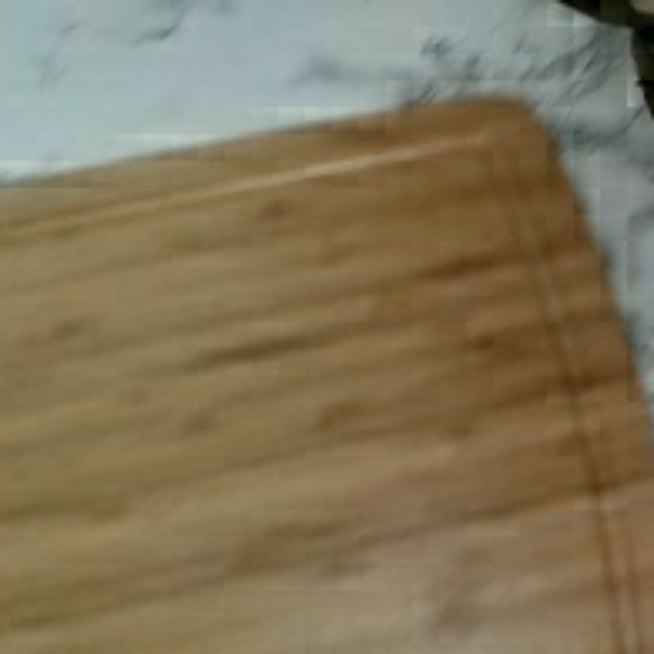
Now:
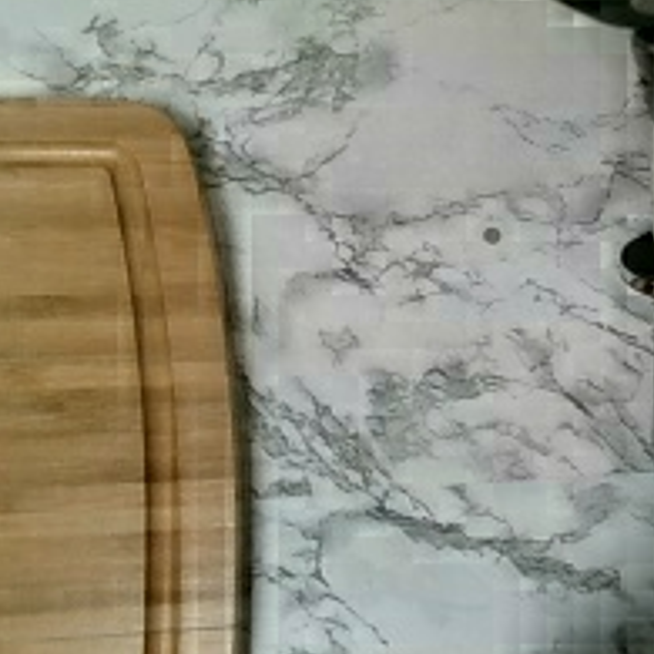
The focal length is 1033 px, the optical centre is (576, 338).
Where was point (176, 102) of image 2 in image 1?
[508, 94]
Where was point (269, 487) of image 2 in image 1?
[653, 393]
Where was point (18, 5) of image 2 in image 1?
[363, 45]
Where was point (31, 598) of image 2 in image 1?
[501, 500]
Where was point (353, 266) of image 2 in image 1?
out of view
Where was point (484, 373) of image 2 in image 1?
out of view
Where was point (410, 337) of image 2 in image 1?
out of view
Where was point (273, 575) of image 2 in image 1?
out of view
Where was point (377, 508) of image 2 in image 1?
out of view
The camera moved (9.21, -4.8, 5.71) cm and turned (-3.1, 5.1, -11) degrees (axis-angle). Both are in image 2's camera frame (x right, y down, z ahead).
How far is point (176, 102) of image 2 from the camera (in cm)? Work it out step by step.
Match in image 1: (508, 94)
Lens distortion: small
With the camera's turn undone = (508, 94) rotated by (3.1, -5.1, 11) degrees = (468, 15)
Shift in x = 468 - 176 = 292 px
Pixels from centre = 468 - 576 = -108 px
Depth = (focal length * move right - pixels from centre * move ahead) / shift = (1033 * 9.21 - (-108) * 5.71) / 292 = (9513.93 - (-616.68)) / 292 = 10130.61 / 292 = 34.7 cm
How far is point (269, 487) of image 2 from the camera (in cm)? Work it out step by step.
Match in image 1: (653, 393)
Lens distortion: small
With the camera's turn undone = (653, 393) rotated by (3.1, -5.1, 11) degrees = (555, 342)
Shift in x = 555 - 269 = 286 px
Pixels from centre = 555 - 576 = -21 px
Depth = (focal length * move right - pixels from centre * move ahead) / shift = (1033 * 9.21 - (-21) * 5.71) / 286 = (9513.93 - (-119.91)) / 286 = 9633.84 / 286 = 33.7 cm
